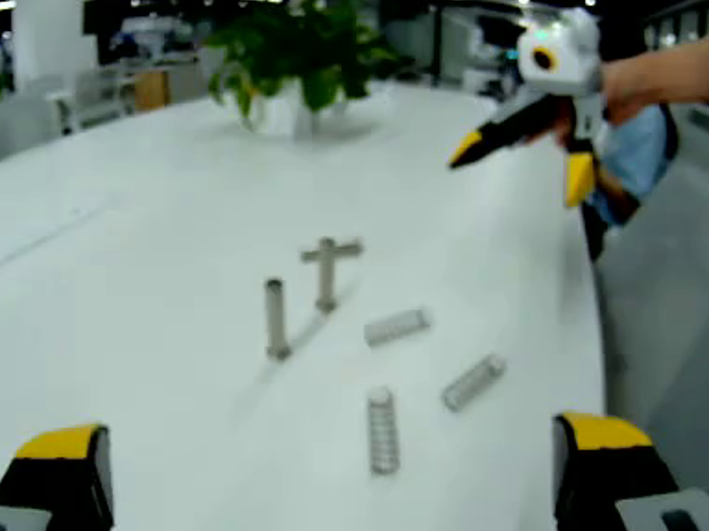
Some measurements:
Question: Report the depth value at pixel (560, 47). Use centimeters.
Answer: about 27.8 centimeters

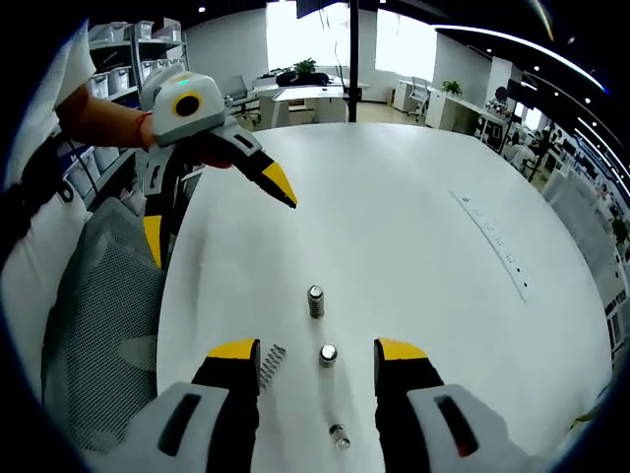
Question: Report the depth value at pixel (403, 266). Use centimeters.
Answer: about 27.3 centimeters

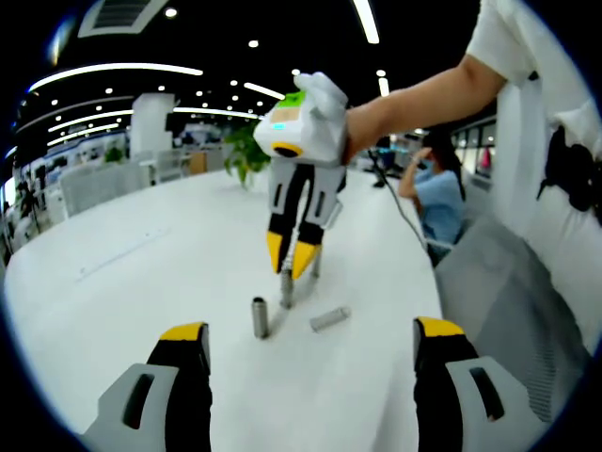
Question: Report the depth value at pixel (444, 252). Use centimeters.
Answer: about 94.0 centimeters

